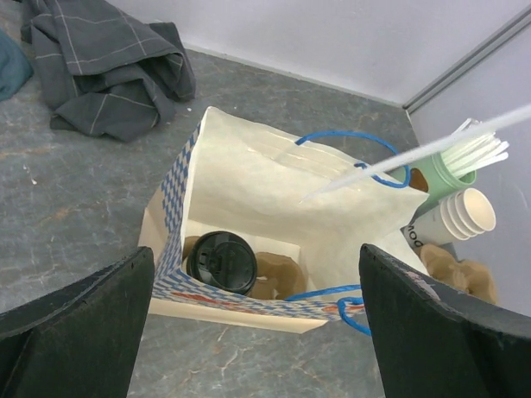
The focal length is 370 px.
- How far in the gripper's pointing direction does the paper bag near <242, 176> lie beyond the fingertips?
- Around 9.1 in
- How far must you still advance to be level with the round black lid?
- Around 6.1 in
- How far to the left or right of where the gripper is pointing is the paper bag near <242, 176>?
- 0.7 in to the left
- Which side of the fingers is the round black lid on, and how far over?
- 1.6 in to the left
